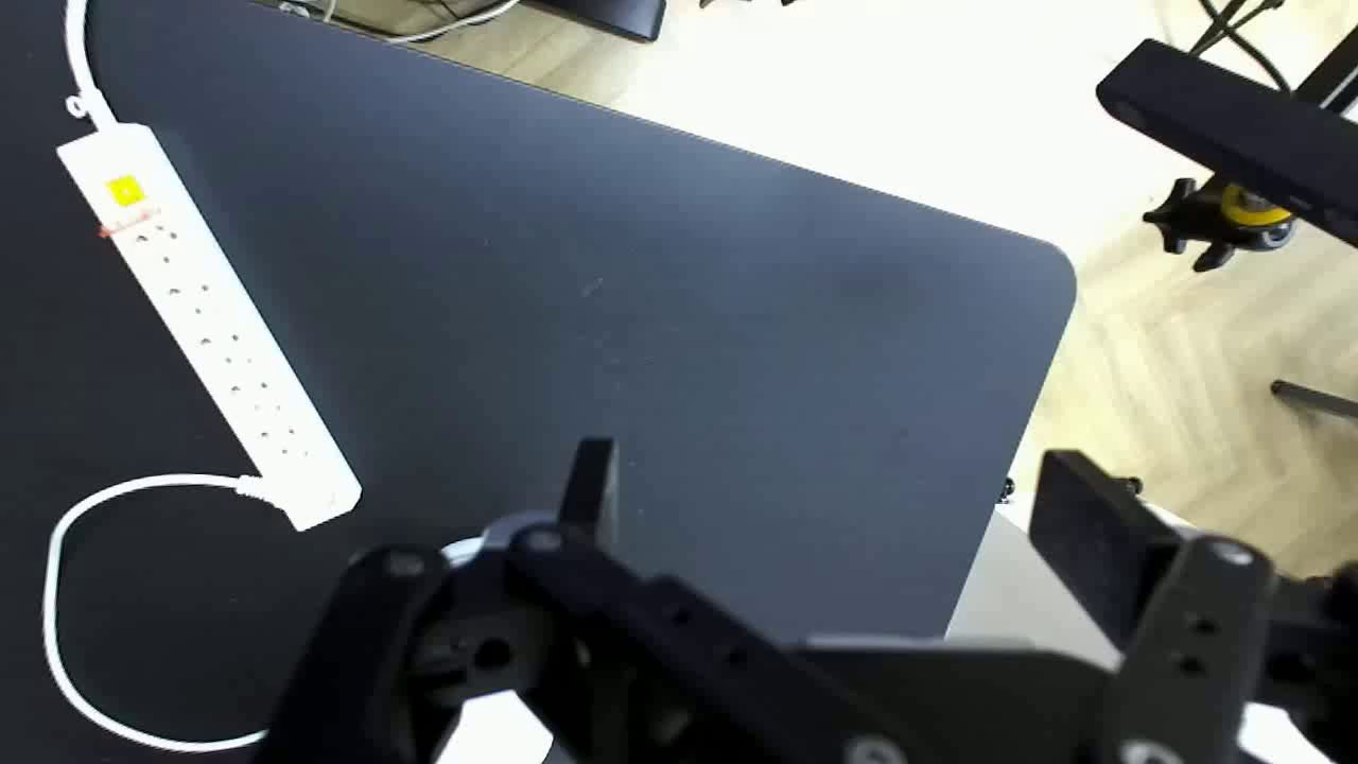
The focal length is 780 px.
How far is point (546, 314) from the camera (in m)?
0.658
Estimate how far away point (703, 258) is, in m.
0.670
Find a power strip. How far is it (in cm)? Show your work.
Location: (120, 168)
Edge pixels: (97, 132), (325, 519)
Apparent span = sqrt((325 - 97)**2 + (519 - 132)**2) = 449 px
Physical span ~ 32.5 cm
Distance = focal length * physical span / apparent span = 780 * 32.5 / 449 = 56.5 cm
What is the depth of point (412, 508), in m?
0.684
